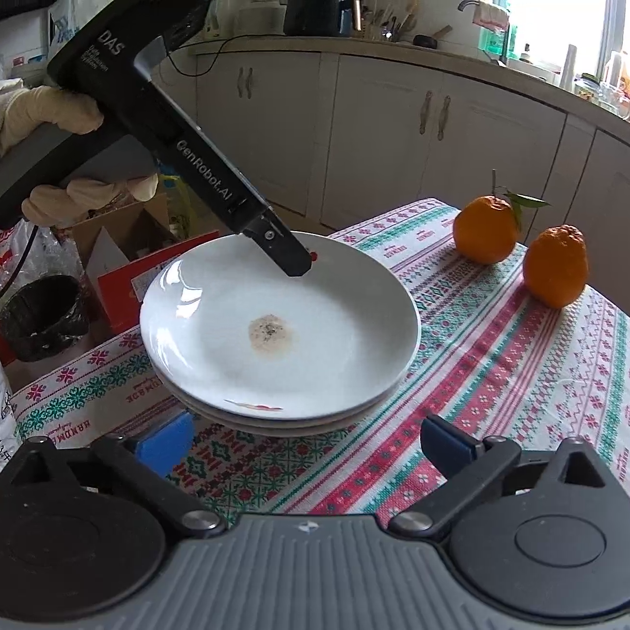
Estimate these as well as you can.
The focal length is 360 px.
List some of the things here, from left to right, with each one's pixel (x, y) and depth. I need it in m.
- brown cardboard box: [119, 222], 0.880 m
- red cardboard box: [121, 250], 0.934 m
- white plate: [201, 407], 0.172 m
- white plate: [236, 335], 0.251 m
- orange fruit: [485, 231], 0.354 m
- orange fruit: [555, 271], 0.311 m

